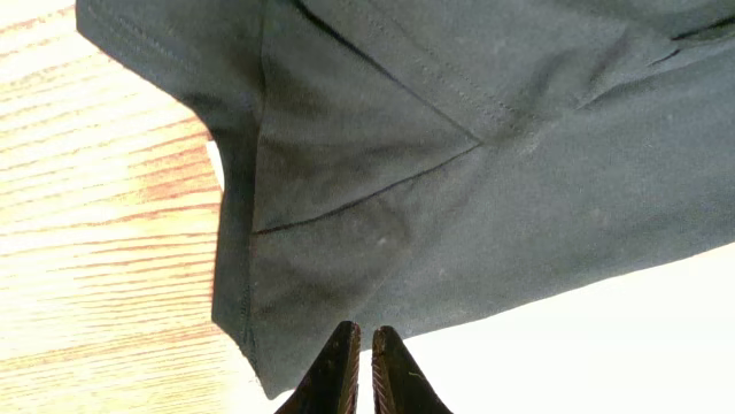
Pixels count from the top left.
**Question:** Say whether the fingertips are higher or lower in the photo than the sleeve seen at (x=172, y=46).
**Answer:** Lower.

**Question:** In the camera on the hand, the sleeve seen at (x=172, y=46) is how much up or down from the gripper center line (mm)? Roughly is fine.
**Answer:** Up: 65 mm.

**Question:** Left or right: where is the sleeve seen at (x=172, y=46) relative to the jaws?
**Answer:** Left.

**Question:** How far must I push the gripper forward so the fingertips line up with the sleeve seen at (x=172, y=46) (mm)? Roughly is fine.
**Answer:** Around 95 mm.

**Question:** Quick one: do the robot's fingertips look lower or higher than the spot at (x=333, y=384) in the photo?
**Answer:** Higher.

